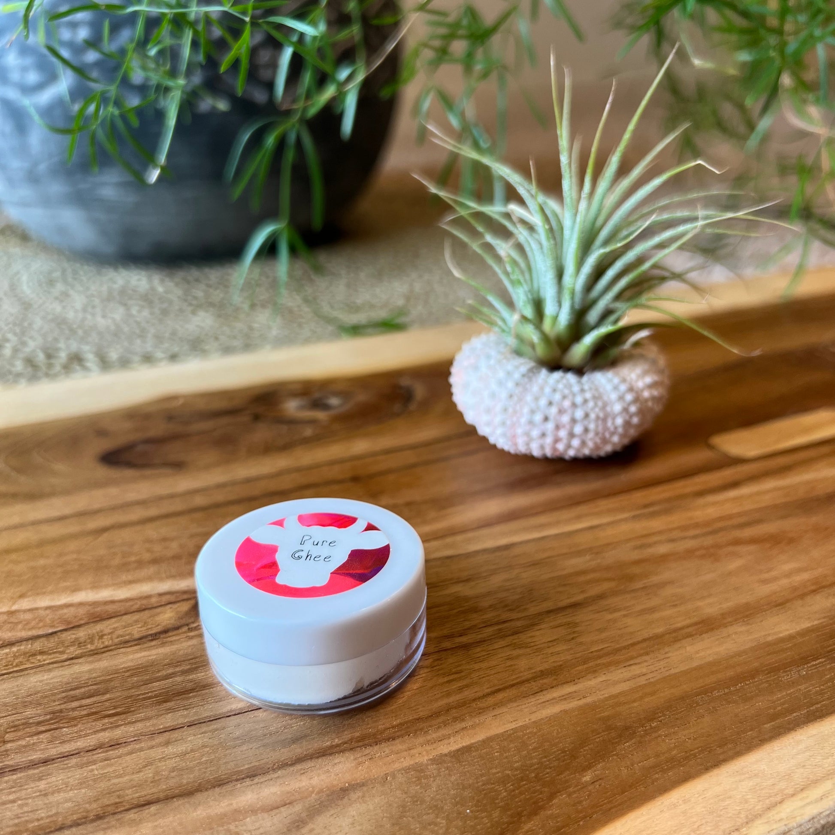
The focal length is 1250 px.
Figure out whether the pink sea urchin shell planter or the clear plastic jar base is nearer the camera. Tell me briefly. Should be the clear plastic jar base.
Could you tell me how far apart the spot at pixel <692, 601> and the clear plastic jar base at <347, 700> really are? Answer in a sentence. I'd say 68mm.
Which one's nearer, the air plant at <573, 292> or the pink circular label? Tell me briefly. Closer: the pink circular label
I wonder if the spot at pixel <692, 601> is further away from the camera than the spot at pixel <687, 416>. Nope.
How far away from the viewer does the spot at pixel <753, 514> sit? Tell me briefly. Somewhere near 255mm.
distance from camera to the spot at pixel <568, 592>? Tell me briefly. 232mm from the camera.
